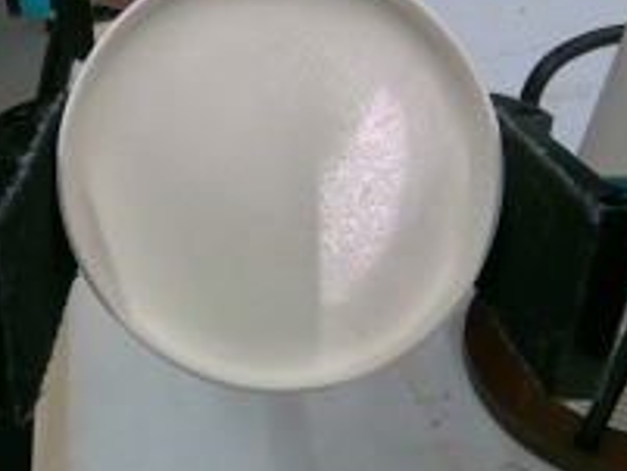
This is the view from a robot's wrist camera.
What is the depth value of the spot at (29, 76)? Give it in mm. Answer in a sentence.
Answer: The spot at (29, 76) has a depth from the camera of 1770 millimetres.
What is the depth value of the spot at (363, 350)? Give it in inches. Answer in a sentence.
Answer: The distance from the camera to the spot at (363, 350) is 3.7 inches.
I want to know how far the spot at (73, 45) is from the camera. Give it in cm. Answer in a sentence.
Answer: The z-distance from the camera to the spot at (73, 45) is 17.2 centimetres.
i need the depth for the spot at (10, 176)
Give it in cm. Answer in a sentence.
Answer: The z-distance from the camera to the spot at (10, 176) is 7.4 centimetres.
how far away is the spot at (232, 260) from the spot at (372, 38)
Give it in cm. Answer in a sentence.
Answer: The vector from the spot at (372, 38) to the spot at (232, 260) has a length of 3.7 centimetres.
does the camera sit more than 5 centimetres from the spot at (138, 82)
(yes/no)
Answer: yes
